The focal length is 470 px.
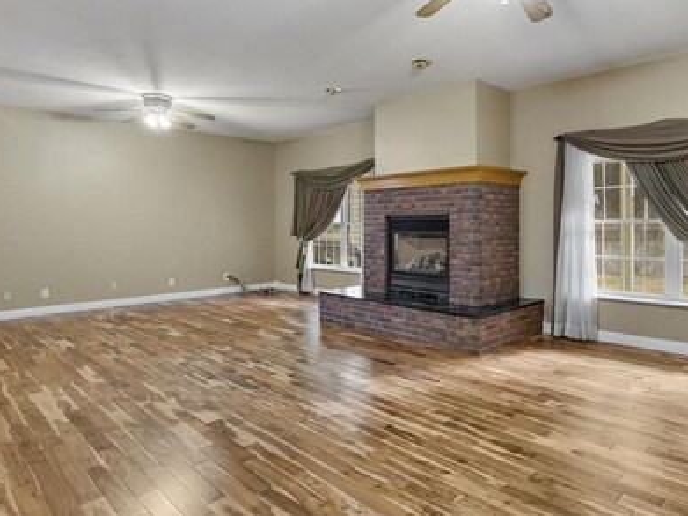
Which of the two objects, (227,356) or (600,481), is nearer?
(600,481)

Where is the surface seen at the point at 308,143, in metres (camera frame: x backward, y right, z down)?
(-8.42, -0.56, -2.05)

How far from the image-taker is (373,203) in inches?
240

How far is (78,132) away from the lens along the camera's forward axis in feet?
24.2

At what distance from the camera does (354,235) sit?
7845 millimetres

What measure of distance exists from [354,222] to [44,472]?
18.5 ft

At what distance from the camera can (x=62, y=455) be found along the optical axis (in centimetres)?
290

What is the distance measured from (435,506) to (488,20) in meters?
3.28

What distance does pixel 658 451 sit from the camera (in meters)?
2.43

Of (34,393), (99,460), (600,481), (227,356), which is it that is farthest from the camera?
(227,356)

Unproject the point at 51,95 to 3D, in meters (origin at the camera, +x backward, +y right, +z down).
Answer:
(-6.18, -3.45, -1.98)

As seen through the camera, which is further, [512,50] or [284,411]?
[512,50]

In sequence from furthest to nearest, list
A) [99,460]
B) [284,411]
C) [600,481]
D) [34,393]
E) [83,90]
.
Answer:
[83,90]
[34,393]
[284,411]
[99,460]
[600,481]

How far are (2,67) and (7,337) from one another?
9.50ft

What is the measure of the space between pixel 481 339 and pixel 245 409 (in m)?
2.26

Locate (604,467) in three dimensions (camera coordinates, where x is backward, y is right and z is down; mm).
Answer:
(-2318, 1348, 1075)

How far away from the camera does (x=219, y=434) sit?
303 cm

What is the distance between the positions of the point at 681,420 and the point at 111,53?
17.8 ft

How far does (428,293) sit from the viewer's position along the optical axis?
5485 mm

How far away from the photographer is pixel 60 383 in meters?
4.18

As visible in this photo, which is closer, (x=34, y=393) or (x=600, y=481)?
(x=600, y=481)

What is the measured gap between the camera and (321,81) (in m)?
5.21

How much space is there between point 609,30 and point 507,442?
3257 millimetres
